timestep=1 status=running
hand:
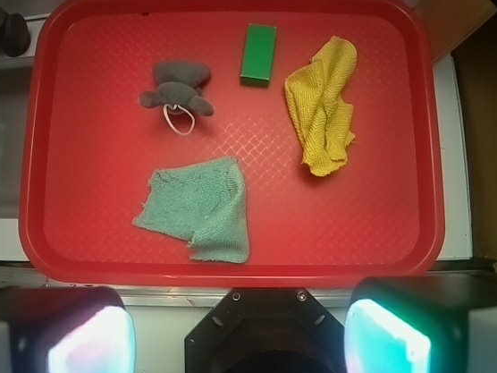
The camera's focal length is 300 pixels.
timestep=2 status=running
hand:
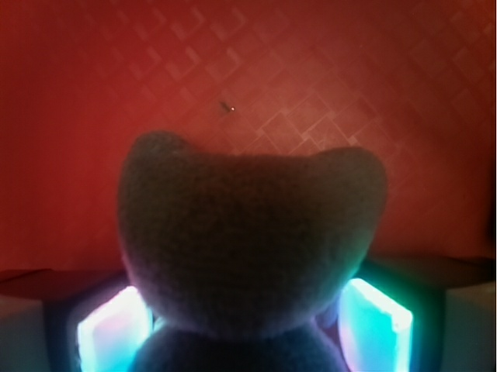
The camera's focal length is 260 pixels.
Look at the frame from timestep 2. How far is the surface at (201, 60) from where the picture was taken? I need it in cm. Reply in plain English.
Close to 7.2 centimetres.

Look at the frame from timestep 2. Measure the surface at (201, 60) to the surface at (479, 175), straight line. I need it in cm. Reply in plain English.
That's roughly 8.3 centimetres.

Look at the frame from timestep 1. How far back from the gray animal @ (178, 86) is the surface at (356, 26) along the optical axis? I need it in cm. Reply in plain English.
Approximately 5.7 centimetres.

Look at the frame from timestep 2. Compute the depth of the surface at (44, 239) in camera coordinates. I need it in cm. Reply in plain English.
Around 8.3 centimetres.

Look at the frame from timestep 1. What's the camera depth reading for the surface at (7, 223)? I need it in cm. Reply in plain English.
Approximately 28.5 centimetres.

